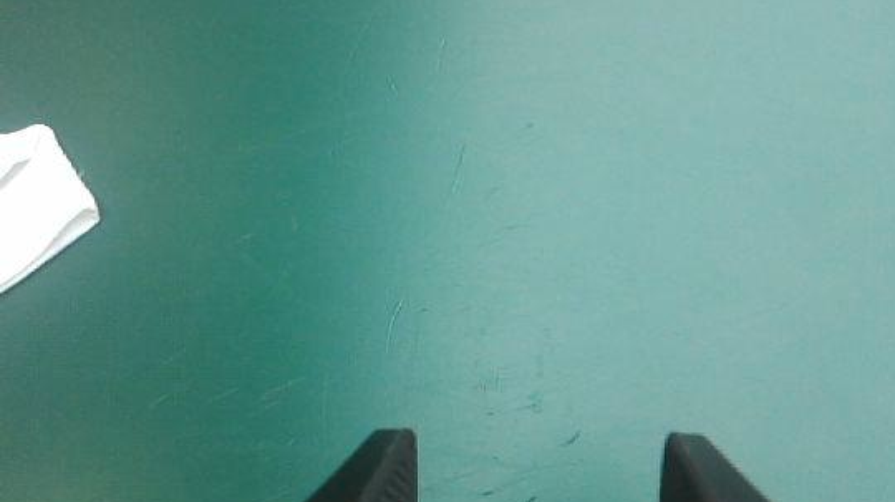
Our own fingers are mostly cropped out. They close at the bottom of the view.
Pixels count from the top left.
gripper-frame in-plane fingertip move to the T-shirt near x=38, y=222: Left: 24.0 centimeters and down: 4.5 centimeters.
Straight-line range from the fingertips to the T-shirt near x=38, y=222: 37.2 centimeters.
